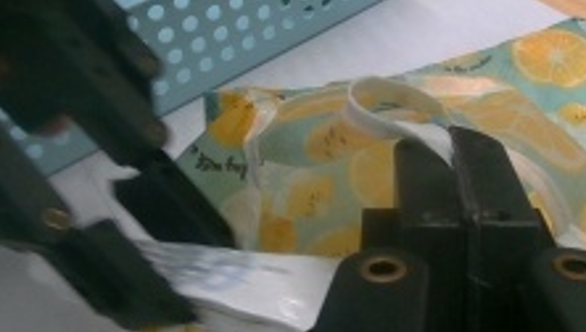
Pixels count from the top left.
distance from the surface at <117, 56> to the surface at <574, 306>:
6 inches
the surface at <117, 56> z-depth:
7 inches
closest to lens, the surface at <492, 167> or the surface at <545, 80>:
the surface at <492, 167>
